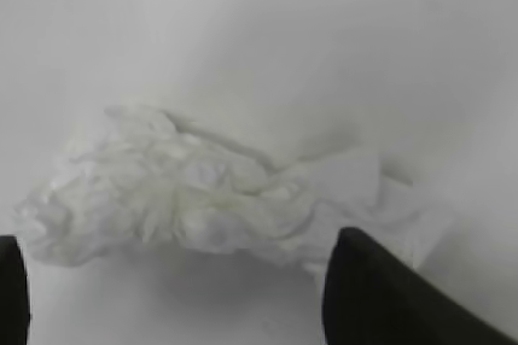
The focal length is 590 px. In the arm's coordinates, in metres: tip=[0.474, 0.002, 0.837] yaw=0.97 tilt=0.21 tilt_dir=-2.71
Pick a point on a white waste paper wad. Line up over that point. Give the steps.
White waste paper wad: at (147, 185)
Where the gripper would land: (201, 209)
Gap right in the image: about -0.015 m
Gap up in the image: about 0.006 m
Image right, in the arm's axes = (cos(yaw), sin(yaw)) = (cos(0.97), sin(0.97)) = (0.565, 0.825)
Image up, in the arm's axes = (-sin(yaw), cos(yaw)) = (-0.825, 0.565)
Move = gap right * image right + gap up * image up = -0.015 * (0.565, 0.825) + 0.006 * (-0.825, 0.565) = (-0.013, -0.009) m
Target = tip + move = (0.474, 0.002) + (-0.013, -0.009) = (0.461, -0.007) m
Distance to move = sqrt((-0.013)^2 + (-0.009)^2) = 0.016 m
Lined up before moving (within 0.02 m)? 0.016 < 0.02, so yes
